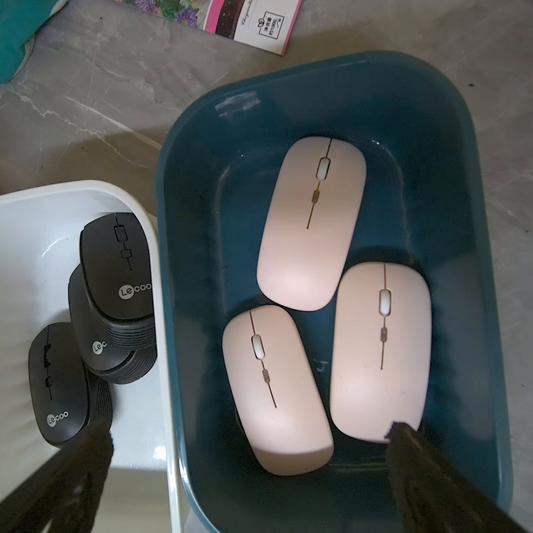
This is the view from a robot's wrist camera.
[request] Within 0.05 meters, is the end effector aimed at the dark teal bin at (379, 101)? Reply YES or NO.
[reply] NO
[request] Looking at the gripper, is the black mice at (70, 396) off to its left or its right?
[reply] Going by the photo, left.
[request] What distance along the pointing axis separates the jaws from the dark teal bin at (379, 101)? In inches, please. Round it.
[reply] Still 5 inches.
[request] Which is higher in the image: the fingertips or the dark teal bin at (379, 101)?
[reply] In the image, the dark teal bin at (379, 101) appears higher than the fingertips.
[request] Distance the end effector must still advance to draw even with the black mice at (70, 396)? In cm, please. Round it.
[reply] Roughly 10 centimeters.
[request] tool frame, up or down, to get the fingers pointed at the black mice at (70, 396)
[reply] It's down in the gripper's frame.
